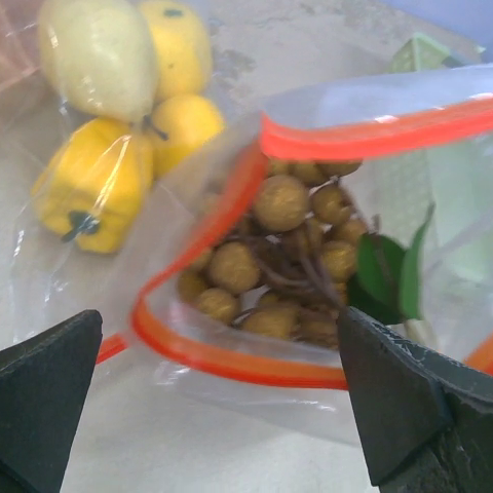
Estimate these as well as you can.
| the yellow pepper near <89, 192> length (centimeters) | 9 |
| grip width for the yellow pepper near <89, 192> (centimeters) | 6 |
